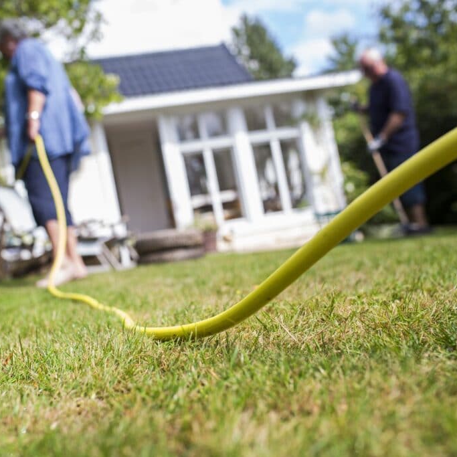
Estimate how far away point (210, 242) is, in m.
9.074
